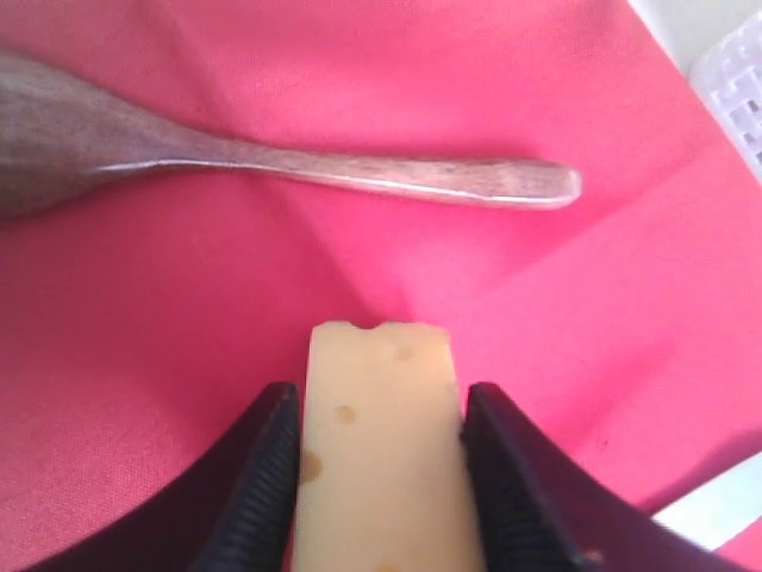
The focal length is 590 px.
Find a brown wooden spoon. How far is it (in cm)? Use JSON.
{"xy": [73, 137], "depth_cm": 12.7}
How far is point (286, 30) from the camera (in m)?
0.16
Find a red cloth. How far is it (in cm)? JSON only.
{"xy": [157, 298], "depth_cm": 13.7}
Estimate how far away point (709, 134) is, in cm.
19.8
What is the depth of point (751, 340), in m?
0.19
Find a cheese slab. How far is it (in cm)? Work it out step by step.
Location: (385, 501)
Endpoints: (303, 446), (461, 446)
Apparent size = 461 - 303 = 158 px
True size ≈ 2.8 cm
Distance = focal length × true size / apparent size = 590 × 2.8 / 158 = 10.5 cm
